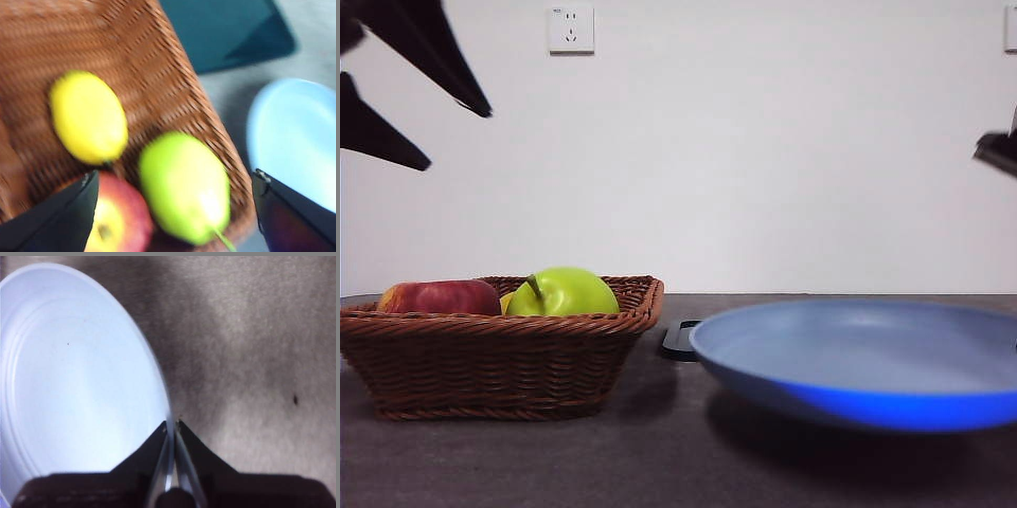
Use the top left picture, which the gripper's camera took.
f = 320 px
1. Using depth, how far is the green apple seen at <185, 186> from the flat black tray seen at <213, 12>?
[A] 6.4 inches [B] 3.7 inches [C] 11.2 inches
[C] 11.2 inches
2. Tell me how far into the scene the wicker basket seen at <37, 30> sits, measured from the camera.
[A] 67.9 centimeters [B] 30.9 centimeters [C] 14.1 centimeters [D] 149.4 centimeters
[B] 30.9 centimeters
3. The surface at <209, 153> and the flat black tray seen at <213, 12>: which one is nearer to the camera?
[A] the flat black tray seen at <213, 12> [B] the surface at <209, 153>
[B] the surface at <209, 153>
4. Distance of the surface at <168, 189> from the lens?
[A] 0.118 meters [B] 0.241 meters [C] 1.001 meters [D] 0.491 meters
[B] 0.241 meters
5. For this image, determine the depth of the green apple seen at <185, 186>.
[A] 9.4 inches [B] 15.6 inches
[A] 9.4 inches
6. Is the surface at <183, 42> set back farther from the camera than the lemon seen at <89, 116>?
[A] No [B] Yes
[B] Yes
